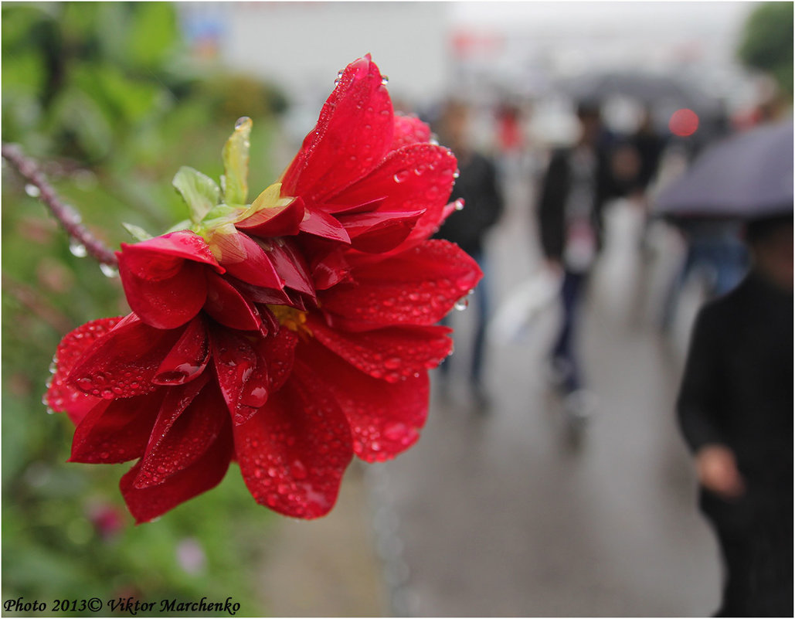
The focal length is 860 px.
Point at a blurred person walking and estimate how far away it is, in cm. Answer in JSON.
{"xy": [573, 239], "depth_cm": 403.6}
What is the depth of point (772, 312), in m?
2.218
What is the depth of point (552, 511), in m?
3.394
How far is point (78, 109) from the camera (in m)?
2.111
